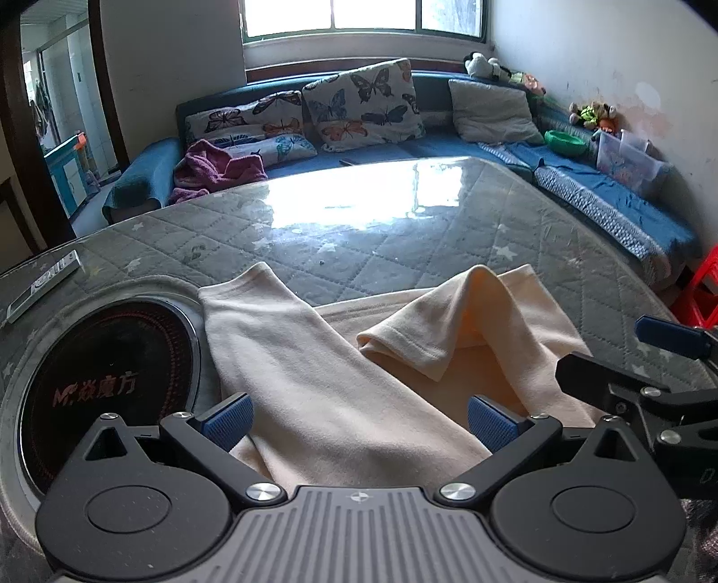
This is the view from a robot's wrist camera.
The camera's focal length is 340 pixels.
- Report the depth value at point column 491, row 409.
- Depth: 11.2 centimetres.
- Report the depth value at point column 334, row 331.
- Depth: 24.8 centimetres.
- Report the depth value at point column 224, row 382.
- Depth: 20.9 centimetres.
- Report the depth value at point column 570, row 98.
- Depth: 164.6 centimetres.
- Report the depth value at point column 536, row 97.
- Depth: 174.0 centimetres.
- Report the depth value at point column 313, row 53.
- Depth: 182.6 centimetres.
